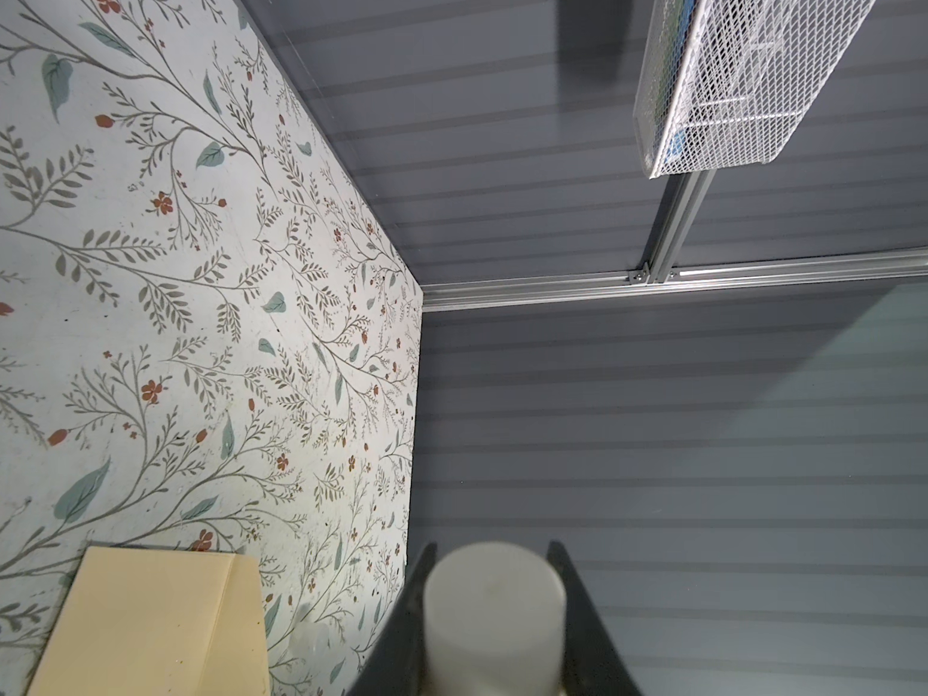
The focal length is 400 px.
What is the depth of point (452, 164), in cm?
53.9
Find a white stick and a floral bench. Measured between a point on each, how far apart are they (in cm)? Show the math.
White stick: at (494, 618), depth ≈ 6.8 cm
Floral bench: at (102, 289), depth ≈ 22.5 cm
Gap across the image ≈ 22.9 cm
Depth gap = 22.5 - 6.8 = 15.7 cm
Distance = sqrt(gap across the image^2 + depth gap^2) = sqrt(22.9^2 + 15.7^2) = 27.8 cm
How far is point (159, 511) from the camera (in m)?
0.250
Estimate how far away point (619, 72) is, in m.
0.425
